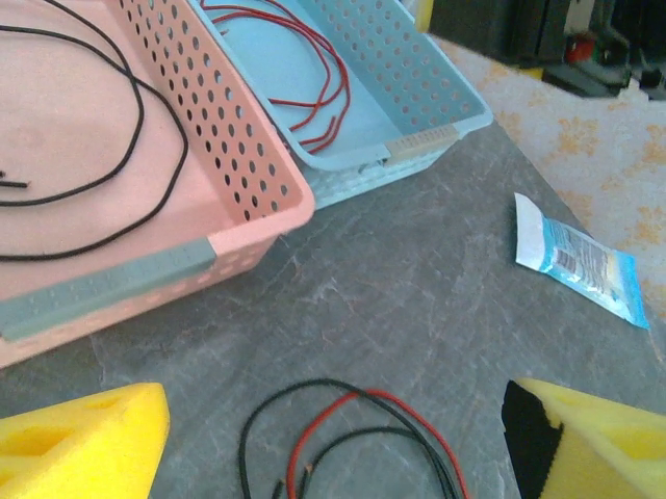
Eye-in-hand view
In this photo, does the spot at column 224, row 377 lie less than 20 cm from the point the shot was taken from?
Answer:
Nope.
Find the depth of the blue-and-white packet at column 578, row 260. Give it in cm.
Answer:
Roughly 40.9 cm.
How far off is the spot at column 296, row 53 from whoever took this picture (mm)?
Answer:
That's 408 mm.
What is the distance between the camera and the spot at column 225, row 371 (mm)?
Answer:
I'd estimate 239 mm.
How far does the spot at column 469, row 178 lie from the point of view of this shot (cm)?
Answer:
43.1 cm, roughly.
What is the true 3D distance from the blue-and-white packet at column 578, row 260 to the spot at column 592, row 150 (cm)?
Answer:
Looks like 18.3 cm.
